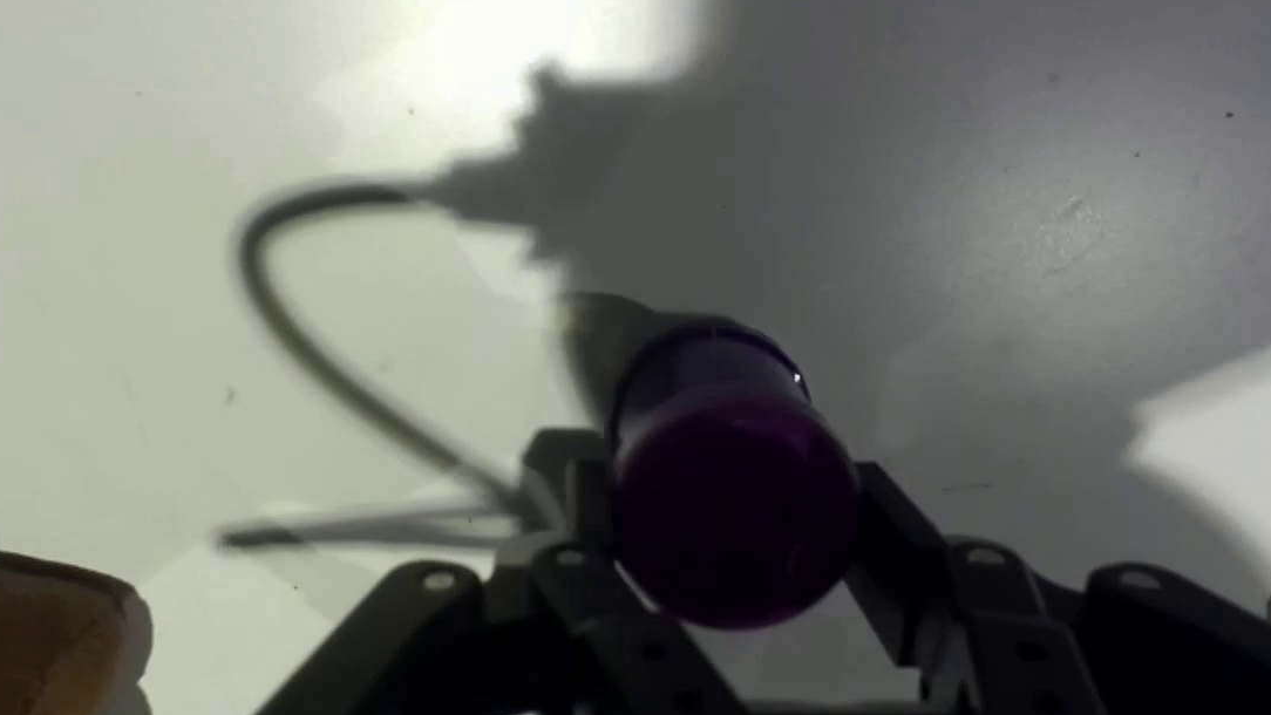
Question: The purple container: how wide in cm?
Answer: 4.0cm

